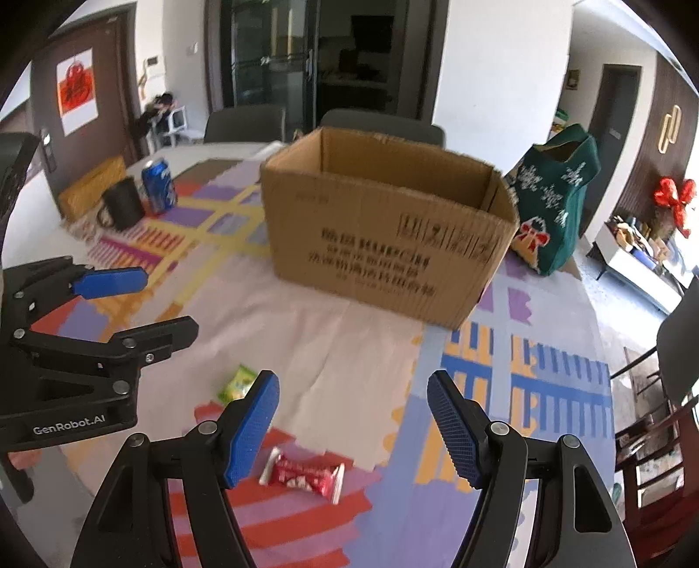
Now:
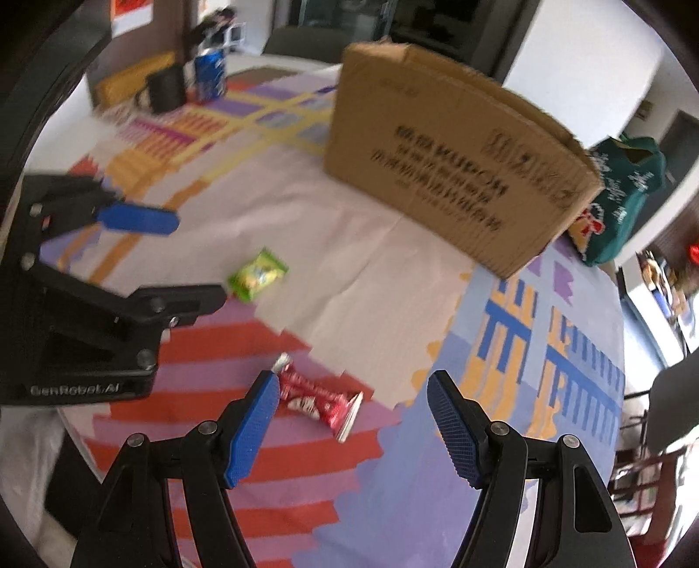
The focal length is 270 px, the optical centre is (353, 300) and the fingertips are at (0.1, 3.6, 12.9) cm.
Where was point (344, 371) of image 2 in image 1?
[326, 450]
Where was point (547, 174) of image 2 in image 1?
[460, 237]
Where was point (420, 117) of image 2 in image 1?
[336, 219]
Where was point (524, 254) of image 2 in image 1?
[465, 306]
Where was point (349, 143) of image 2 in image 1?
[287, 250]
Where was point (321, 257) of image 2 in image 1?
[288, 360]
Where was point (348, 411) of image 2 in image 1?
[335, 481]
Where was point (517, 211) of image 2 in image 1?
[445, 275]
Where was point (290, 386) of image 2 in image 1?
[285, 470]
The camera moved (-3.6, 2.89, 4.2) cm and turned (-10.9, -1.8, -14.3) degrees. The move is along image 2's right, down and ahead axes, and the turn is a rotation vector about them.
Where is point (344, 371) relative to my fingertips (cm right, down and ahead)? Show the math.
In image 1: (326, 450)
Lens distortion: too large to triangulate
Depth ≈ 18.2 cm
Right of the camera = (x − centre x) × depth ÷ focal length = (344 − 353) × 18.2 ÷ 270 = -0.6 cm
Down from the camera = (y − centre y) × depth ÷ focal length = (371 − 300) × 18.2 ÷ 270 = 4.8 cm
From the fingertips = (right, down, depth) − fingertips = (-0.6, 4.8, 18.2) − (0.1, 3.6, 12.9) = (-0.7, 1.2, 5.3) cm
Between the fingers? no
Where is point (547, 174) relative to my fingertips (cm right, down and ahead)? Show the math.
In image 1: (460, 237)
Lens distortion: too large to triangulate
Depth ≈ 14.2 cm
Right of the camera ≈ 14.0 cm
Down from the camera ≈ -9.2 cm
From the fingertips = (right, down, depth) − fingertips = (14.0, -9.2, 14.2) − (0.1, 3.6, 12.9) = (13.9, -12.8, 1.3) cm
Between the fingers? no
